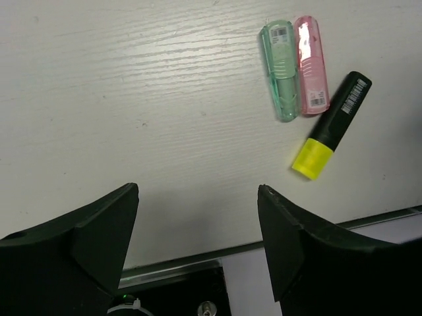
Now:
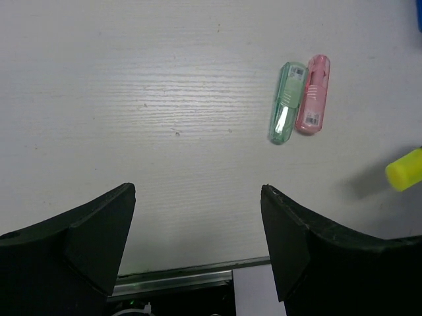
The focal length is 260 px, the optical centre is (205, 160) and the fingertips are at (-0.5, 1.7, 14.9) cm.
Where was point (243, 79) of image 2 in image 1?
[213, 49]
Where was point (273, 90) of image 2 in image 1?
[252, 59]
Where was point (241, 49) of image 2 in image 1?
[206, 11]
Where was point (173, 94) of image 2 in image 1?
[133, 80]
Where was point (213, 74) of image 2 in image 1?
[176, 49]
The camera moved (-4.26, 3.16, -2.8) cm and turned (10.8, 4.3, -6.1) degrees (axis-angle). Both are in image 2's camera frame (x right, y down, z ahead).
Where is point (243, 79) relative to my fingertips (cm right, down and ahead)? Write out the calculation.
In image 1: (213, 49)
Lens distortion: small
Without the rotation = (213, 49) rotated by (-10.8, -4.3, 6.1) degrees = (202, 104)
Shift in x = 202 − 243 = -41 px
Pixels from centre = 202 − 205 = -3 px
Depth = (focal length × move right − pixels from centre × move ahead) ÷ shift = (260 × (-4.26) − (-3) × (-2.8)) ÷ (-41) = (-1107.6 − 8.4) ÷ (-41) = -1116 ÷ (-41) = 27.2 cm
Right of the camera = (x − centre x) × depth ÷ focal length = (243 − 205) × 27.2 ÷ 260 = 4.0 cm
Down from the camera = (y − centre y) × depth ÷ focal length = (79 − 160) × 27.2 ÷ 260 = -8.5 cm
From the fingertips = (right, down, depth) − fingertips = (4.0, -8.5, 27.2) − (-0.5, 1.7, 14.9) = (4.5, -10.2, 12.3) cm
Is that point where the fingertips would close? no
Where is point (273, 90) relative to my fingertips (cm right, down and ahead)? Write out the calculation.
In image 1: (252, 59)
Lens distortion: small
Without the rotation = (252, 59) rotated by (-10.8, -4.3, 6.1) degrees = (237, 117)
Shift in x = 237 − 273 = -36 px
Pixels from centre = 237 − 205 = 32 px
Depth = (focal length × move right − pixels from centre × move ahead) ÷ shift = (260 × (-4.26) − 32 × (-2.8)) ÷ (-36) = (-1107.6 − (-89.6)) ÷ (-36) = -1018 ÷ (-36) = 28.3 cm
Right of the camera = (x − centre x) × depth ÷ focal length = (273 − 205) × 28.3 ÷ 260 = 7.4 cm
Down from the camera = (y − centre y) × depth ÷ focal length = (90 − 160) × 28.3 ÷ 260 = -7.6 cm
From the fingertips = (right, down, depth) − fingertips = (7.4, -7.6, 28.3) − (-0.5, 1.7, 14.9) = (7.9, -9.3, 13.4) cm
Is that point where the fingertips would close? no
